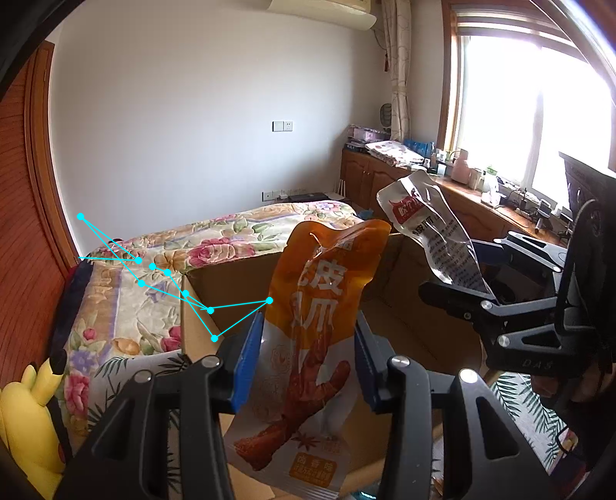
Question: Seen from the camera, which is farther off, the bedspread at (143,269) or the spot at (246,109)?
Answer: the spot at (246,109)

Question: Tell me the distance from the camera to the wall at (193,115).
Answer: about 132.6 centimetres

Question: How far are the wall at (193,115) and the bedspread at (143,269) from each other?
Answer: about 120.1 centimetres

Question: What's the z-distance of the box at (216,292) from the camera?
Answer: about 25.1 centimetres

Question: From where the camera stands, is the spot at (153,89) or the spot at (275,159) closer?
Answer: the spot at (153,89)

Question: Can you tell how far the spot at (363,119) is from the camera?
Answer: about 190.1 centimetres

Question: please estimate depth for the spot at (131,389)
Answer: about 5.4 centimetres

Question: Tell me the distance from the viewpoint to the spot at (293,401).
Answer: about 9.6 centimetres

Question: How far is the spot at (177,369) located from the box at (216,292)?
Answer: about 12.3 centimetres

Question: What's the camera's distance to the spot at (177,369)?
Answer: about 24.5 centimetres

